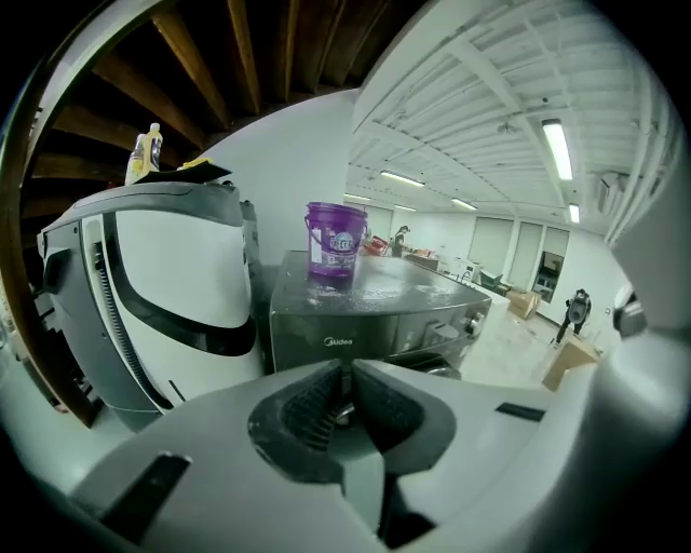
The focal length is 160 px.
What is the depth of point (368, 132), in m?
2.002
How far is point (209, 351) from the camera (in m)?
0.334
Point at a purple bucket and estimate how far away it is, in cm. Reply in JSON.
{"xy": [337, 227], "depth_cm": 38.1}
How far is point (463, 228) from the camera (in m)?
4.983
